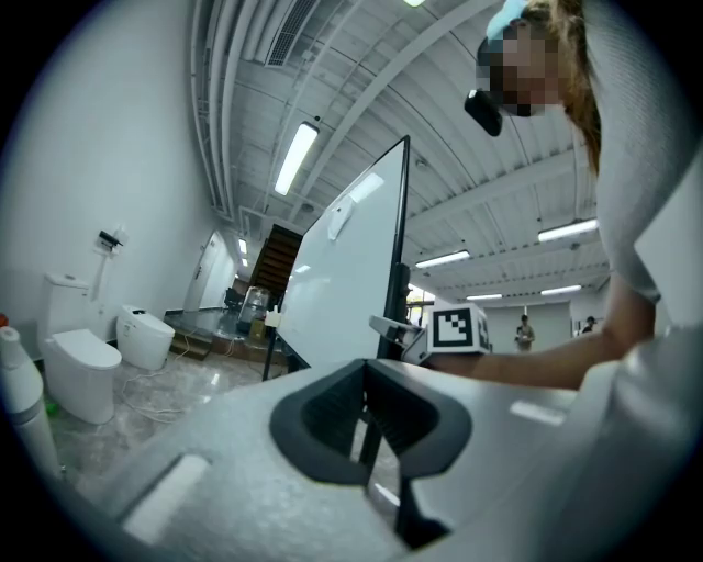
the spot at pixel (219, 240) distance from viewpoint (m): 3.257
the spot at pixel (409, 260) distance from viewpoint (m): 3.791
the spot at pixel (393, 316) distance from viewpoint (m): 0.302
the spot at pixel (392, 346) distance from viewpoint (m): 0.282
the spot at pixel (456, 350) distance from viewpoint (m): 0.180
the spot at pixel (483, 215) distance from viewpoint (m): 1.960
